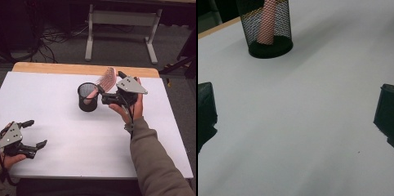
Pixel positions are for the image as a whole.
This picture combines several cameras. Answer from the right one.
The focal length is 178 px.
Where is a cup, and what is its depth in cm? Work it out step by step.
Location: (268, 25)
Opposite edges: (243, 30), (289, 25)
Span in the image = √((289 - 243)² + (30 - 25)²) = 46 px
True span ≈ 7.7 cm
Distance from the camera = focal length · true span / span in the image = 178 · 7.7 / 46 = 29.8 cm
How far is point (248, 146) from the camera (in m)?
0.17
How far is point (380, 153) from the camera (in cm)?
15.2
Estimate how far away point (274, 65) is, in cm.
28.5
